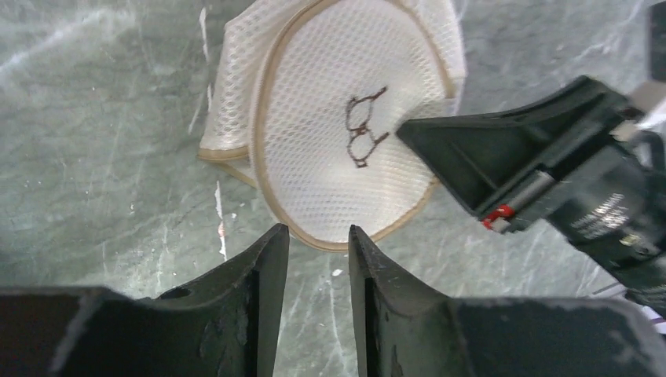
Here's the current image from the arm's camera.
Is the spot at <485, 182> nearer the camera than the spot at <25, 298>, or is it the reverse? The spot at <25, 298> is in front.
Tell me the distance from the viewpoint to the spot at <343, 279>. 27.5 cm or so.
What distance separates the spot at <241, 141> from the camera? 18.9 cm, roughly.
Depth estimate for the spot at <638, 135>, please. 16.3 cm.
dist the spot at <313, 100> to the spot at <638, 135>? roughly 16.5 cm
